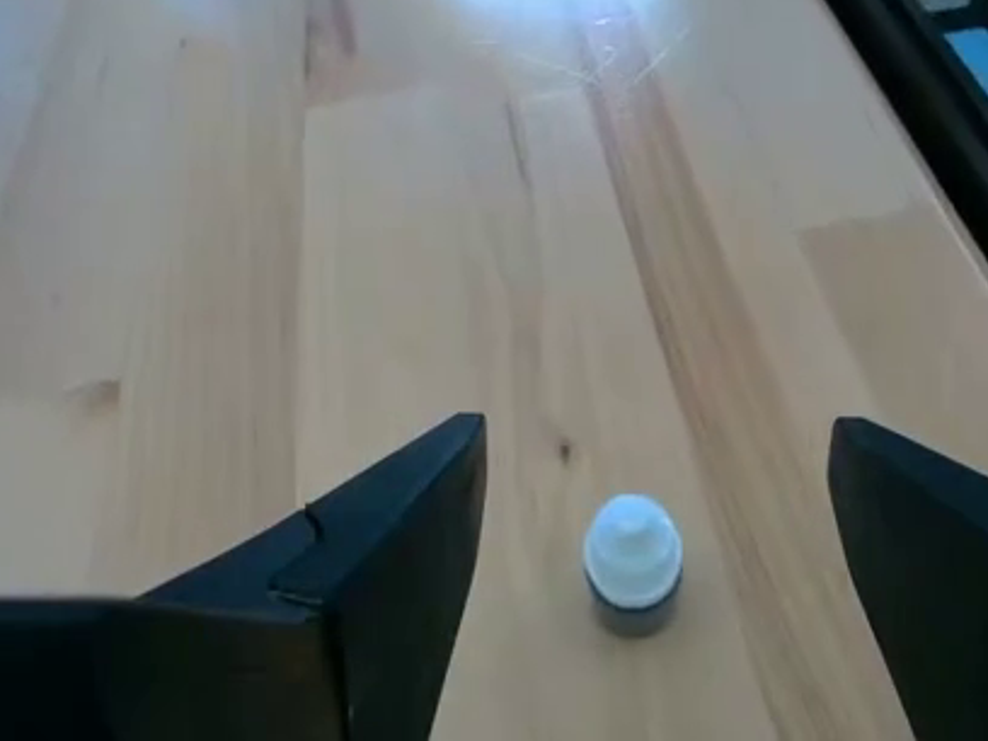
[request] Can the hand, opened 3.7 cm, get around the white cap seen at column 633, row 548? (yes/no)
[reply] yes
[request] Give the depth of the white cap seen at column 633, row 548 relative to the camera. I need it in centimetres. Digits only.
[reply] 13.2
